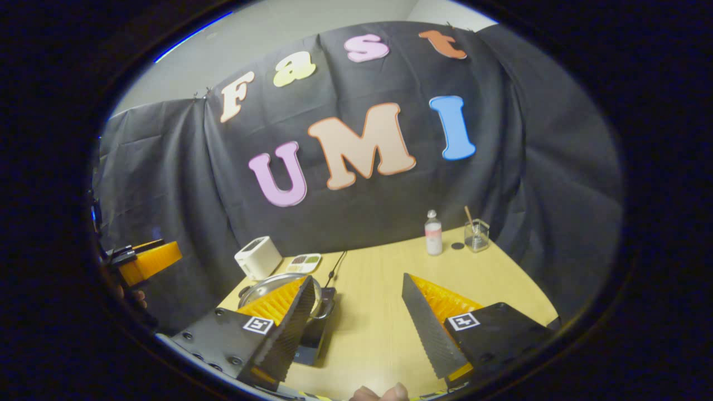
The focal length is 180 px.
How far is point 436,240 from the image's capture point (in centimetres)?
58.3

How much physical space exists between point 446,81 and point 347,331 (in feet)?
3.465

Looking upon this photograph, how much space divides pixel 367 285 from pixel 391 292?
0.090 meters

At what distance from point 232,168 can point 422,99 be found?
929 millimetres

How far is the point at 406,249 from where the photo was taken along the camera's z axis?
2.283ft

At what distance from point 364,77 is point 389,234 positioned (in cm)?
78.4

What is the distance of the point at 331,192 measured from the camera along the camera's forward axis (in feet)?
2.389

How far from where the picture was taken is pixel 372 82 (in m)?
0.574

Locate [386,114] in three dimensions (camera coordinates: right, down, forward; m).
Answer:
(0.113, -0.377, 0.608)

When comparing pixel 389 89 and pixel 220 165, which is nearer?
pixel 389 89

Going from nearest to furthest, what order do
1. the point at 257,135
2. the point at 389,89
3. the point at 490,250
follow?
1. the point at 490,250
2. the point at 389,89
3. the point at 257,135

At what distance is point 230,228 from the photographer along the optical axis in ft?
2.414

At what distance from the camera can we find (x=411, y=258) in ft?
2.054

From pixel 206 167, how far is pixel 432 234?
111.8cm

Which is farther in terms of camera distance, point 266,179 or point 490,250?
point 266,179

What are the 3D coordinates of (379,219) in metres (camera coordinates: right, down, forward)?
(0.097, 0.090, 0.748)

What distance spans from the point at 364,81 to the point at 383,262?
32.74 inches

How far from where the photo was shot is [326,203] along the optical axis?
74.4 cm

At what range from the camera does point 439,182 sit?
67.4cm

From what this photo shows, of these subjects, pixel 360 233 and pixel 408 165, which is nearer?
pixel 408 165

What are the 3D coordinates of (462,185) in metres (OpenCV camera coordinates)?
(0.452, -0.075, 0.666)

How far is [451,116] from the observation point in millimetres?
576

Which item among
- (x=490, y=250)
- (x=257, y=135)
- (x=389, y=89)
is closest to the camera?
(x=490, y=250)
